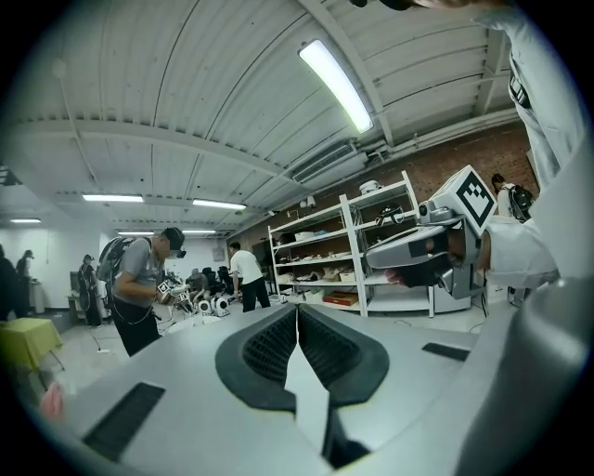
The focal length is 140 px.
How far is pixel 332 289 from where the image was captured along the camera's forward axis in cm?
311.1

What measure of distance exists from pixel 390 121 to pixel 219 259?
24.043 feet

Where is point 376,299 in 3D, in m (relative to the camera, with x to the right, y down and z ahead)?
(1.448, 1.192, 2.245)

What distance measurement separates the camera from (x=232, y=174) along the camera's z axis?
266.1cm

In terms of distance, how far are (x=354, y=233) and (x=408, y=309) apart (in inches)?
56.90

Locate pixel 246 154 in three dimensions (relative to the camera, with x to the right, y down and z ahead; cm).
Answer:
(-85.7, -135.7, 214.6)

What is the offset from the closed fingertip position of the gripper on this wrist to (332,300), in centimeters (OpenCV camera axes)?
(68.9, 123.5, 244.6)

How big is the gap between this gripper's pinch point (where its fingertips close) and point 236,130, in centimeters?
235.3

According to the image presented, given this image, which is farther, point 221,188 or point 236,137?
point 221,188

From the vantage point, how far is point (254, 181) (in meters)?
3.141

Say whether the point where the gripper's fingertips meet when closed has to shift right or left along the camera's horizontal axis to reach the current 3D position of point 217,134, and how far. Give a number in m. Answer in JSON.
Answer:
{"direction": "left", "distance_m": 1.147}

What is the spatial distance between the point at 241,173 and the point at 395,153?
3.038 meters

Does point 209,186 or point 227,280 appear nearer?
point 209,186

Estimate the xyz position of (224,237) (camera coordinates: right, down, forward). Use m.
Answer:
(-3.512, 0.146, 6.389)

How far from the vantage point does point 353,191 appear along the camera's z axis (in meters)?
2.931

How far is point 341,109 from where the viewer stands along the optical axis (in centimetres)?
153.5

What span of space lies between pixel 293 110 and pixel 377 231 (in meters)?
2.479

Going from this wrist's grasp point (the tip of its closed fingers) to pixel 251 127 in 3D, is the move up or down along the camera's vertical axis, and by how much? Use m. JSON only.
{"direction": "up", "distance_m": 1.567}

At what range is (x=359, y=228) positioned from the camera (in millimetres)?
2147

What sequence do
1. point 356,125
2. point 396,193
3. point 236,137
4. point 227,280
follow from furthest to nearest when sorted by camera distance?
point 227,280 → point 396,193 → point 236,137 → point 356,125

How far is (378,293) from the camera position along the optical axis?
2.472 m

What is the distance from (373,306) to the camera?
2056mm

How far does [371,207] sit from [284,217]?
250.3 centimetres

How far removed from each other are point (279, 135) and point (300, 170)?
967 mm

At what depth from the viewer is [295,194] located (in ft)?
13.099

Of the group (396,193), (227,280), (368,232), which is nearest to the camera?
(396,193)

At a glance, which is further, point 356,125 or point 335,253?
point 335,253
